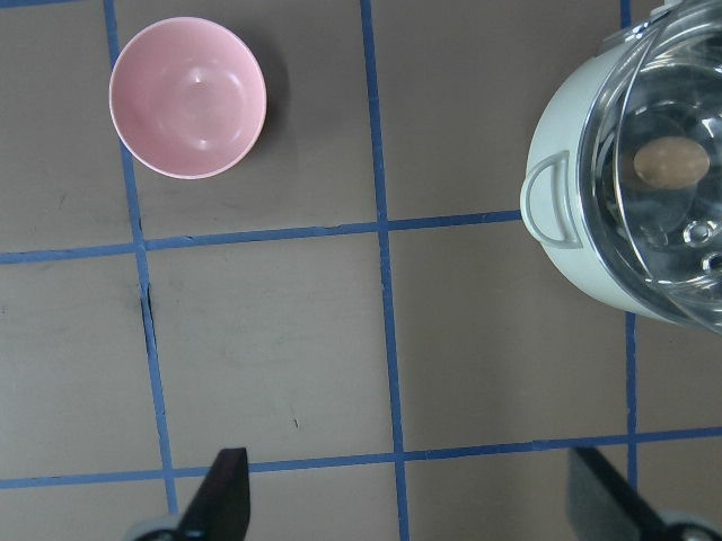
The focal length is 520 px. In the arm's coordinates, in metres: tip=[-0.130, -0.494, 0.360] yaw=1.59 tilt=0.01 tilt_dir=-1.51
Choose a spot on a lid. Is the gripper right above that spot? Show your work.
Lid: pixel (668, 141)
Spot straight below the gripper: (381, 291)
Error right in the picture ~ 0.242 m
Error up in the picture ~ 0.135 m
Picture right, in the arm's axes = (cos(yaw), sin(yaw)) = (cos(1.59), sin(1.59)) = (-0.019, 1.000)
Picture up, in the arm's axes = (-sin(yaw), cos(yaw)) = (-1.000, -0.019)
Move = error right * picture right + error up * picture up = 0.242 * (-0.019, 1.000) + 0.135 * (-1.000, -0.019) = (-0.140, 0.239) m
New position = tip + move = (-0.130, -0.494) + (-0.140, 0.239) = (-0.270, -0.255) m
Length of the move = sqrt((-0.140)**2 + 0.239**2) = 0.277 m
Lined up (within 0.02 m)? 0.277 >= 0.02, so no
